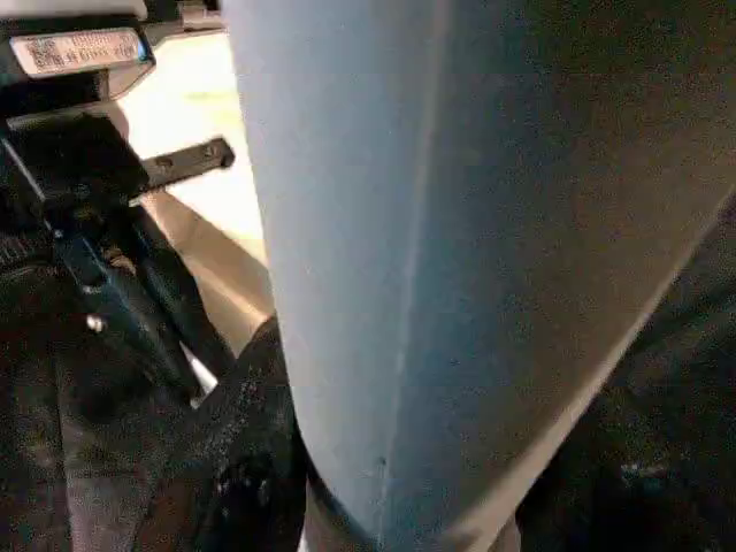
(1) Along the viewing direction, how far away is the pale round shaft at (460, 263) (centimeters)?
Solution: Somewhere near 4.5 cm.
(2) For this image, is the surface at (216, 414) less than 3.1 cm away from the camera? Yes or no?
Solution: No
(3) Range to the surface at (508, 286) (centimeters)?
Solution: Looks like 4.6 cm.
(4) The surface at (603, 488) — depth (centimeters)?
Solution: The depth is 6.7 cm.
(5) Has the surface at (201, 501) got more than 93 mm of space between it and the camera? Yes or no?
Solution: No
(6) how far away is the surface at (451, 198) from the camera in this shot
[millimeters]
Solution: Roughly 41 mm from the viewpoint.
